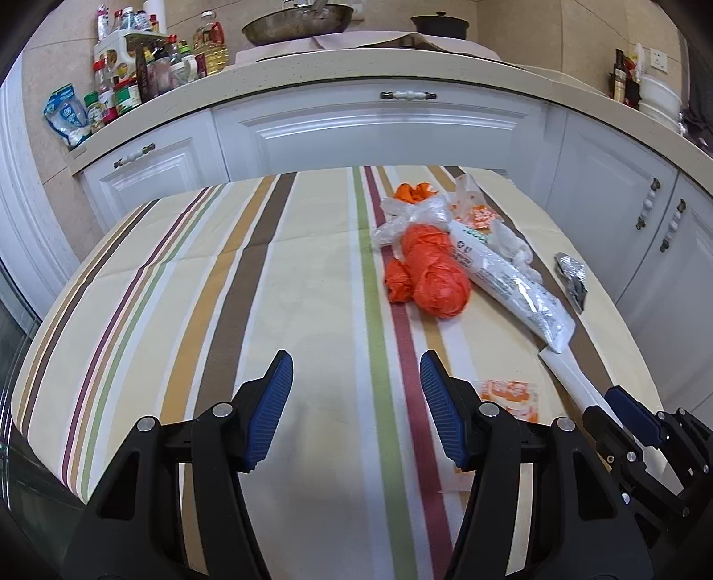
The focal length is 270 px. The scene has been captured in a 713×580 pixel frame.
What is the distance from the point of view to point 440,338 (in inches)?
7.53

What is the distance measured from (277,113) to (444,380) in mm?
550

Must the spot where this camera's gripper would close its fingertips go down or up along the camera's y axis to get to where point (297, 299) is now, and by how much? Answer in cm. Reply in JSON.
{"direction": "up", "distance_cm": 2.6}

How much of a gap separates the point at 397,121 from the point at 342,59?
18.2 centimetres

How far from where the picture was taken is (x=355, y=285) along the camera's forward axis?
0.236 m

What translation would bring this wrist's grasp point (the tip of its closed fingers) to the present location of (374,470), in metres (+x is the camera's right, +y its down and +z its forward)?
(0.009, 0.067, 0.000)

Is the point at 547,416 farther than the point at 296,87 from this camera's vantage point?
No

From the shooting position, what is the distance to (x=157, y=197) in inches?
18.98

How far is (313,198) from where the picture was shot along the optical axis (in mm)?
364

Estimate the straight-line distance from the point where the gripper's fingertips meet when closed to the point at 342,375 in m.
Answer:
0.053

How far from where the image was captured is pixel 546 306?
180 millimetres

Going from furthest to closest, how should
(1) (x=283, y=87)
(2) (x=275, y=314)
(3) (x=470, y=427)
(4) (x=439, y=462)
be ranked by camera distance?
1. (1) (x=283, y=87)
2. (2) (x=275, y=314)
3. (4) (x=439, y=462)
4. (3) (x=470, y=427)

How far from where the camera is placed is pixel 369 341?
0.639 ft

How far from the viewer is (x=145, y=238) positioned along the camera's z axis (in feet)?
1.115

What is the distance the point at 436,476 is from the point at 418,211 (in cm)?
21.4

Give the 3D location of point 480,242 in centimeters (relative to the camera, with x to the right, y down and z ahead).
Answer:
(10.4, -3.9, 21.4)

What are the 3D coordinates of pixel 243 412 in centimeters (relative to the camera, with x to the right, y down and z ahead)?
(-3.7, 4.0, 7.6)

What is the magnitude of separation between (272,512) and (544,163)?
887 mm

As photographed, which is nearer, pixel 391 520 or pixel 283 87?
pixel 391 520

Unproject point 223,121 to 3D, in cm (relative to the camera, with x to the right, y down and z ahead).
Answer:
(-26.9, -33.6, 42.9)

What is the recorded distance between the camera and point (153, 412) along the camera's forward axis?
152mm

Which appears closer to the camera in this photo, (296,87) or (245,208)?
(245,208)

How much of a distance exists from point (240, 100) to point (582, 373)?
0.639m

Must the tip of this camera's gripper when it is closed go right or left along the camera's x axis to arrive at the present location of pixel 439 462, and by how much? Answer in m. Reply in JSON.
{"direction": "right", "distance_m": 0.047}

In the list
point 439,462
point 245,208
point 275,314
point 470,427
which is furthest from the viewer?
point 245,208

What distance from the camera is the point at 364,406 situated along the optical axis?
0.525 feet

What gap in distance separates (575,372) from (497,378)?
0.216 ft
